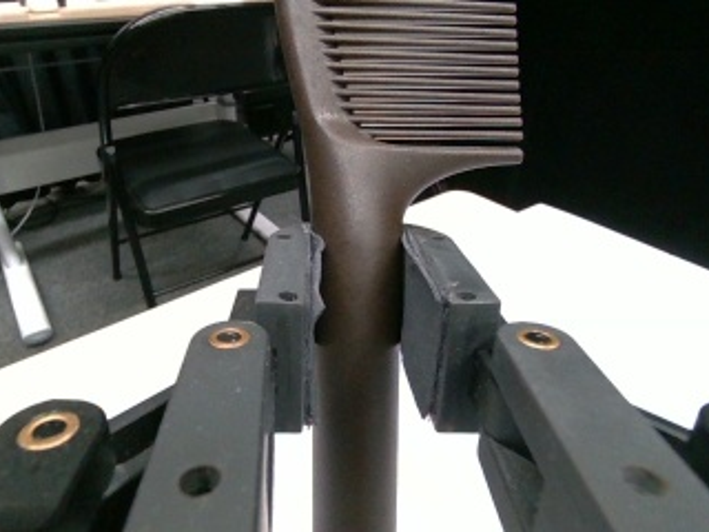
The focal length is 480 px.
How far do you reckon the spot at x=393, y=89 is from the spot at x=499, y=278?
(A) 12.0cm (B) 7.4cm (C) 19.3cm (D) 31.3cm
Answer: D
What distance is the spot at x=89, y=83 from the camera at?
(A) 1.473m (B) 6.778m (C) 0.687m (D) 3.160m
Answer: A
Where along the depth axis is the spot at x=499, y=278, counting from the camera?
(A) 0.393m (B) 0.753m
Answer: A
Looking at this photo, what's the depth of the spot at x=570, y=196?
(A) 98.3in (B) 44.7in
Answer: B
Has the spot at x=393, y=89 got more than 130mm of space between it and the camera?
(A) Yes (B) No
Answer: B
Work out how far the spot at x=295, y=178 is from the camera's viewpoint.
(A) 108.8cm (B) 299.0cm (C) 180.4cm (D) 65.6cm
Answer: A
